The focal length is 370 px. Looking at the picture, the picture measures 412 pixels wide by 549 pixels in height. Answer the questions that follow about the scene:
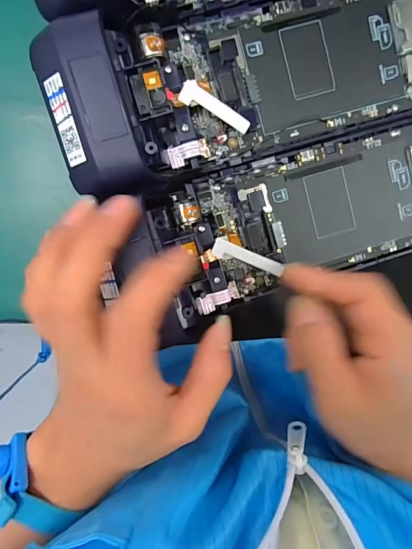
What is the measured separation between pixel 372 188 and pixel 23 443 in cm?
25.3

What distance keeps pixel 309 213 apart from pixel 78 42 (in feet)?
0.490

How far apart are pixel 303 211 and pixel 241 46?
0.330ft

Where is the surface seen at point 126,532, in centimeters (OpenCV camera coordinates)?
(-3.4, 11.2, 16.4)

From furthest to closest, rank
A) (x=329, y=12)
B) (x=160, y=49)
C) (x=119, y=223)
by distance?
(x=329, y=12) → (x=160, y=49) → (x=119, y=223)

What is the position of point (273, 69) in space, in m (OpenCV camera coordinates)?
(0.039, -0.118, 0.204)

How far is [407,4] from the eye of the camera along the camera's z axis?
0.204 meters

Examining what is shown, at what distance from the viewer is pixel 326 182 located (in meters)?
0.218

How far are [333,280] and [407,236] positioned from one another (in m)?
0.081

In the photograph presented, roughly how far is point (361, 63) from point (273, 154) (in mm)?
75

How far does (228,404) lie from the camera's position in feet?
0.838

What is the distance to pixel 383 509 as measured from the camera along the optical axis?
0.609 ft

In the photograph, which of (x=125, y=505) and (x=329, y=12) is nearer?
(x=125, y=505)

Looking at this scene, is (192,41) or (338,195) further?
(338,195)

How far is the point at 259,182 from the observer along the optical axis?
21.4cm

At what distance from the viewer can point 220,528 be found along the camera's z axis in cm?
16.4

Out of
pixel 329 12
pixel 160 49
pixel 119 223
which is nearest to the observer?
pixel 119 223

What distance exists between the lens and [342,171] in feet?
0.715

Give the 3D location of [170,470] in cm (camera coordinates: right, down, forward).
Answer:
(-1.8, 10.4, 19.9)

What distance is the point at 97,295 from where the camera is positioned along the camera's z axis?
0.145m

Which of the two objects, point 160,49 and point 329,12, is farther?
point 329,12

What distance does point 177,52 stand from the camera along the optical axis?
197 mm
